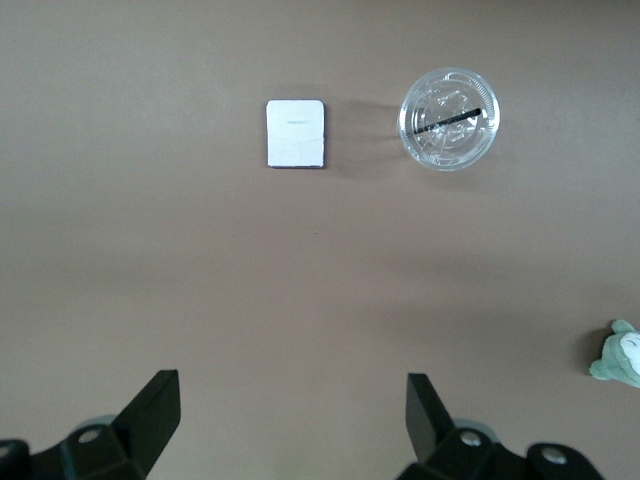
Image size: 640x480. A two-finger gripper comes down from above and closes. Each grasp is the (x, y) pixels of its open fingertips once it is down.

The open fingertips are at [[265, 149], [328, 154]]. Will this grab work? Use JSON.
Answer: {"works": true}

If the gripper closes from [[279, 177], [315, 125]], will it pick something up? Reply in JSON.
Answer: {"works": false, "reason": "finger_hits_object"}

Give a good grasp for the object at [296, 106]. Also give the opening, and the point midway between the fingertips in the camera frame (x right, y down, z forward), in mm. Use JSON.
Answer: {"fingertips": [[262, 135], [330, 135]], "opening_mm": 90, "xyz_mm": [-35, -142, 517]}

